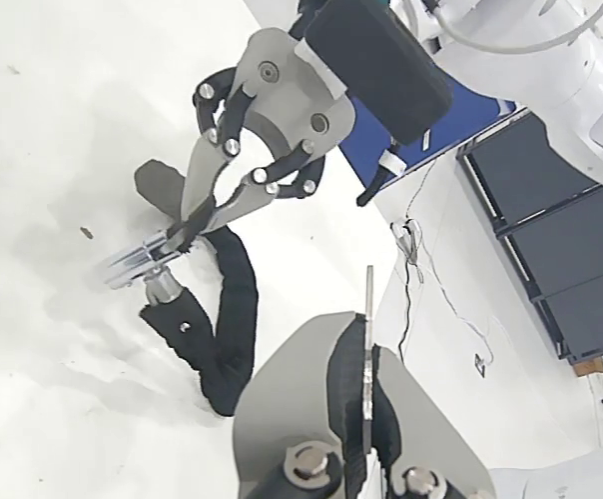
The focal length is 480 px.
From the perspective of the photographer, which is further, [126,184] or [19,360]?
[126,184]

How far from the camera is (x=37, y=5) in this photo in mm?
468

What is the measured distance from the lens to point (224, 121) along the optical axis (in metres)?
0.288

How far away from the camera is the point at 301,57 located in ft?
0.975

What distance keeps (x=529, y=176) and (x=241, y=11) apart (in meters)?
4.067

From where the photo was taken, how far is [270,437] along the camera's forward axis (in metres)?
0.097

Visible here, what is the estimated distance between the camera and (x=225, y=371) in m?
0.390

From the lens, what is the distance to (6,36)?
42.5 centimetres

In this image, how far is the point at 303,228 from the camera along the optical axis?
643 mm

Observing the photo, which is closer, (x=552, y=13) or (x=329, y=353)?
(x=329, y=353)

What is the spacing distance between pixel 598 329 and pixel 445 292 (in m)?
2.358

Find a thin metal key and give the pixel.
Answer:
(368, 334)

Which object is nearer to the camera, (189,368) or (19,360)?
(19,360)

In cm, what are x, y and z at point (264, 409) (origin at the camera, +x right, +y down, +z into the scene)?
(-0.9, 3.4, 10.2)

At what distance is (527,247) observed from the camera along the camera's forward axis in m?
4.367

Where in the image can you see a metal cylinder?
[162,286]

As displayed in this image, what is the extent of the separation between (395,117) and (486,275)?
399.9 cm

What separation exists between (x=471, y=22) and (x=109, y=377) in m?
0.362

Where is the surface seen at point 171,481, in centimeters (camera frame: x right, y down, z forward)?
(-9.6, 16.4, 33.0)
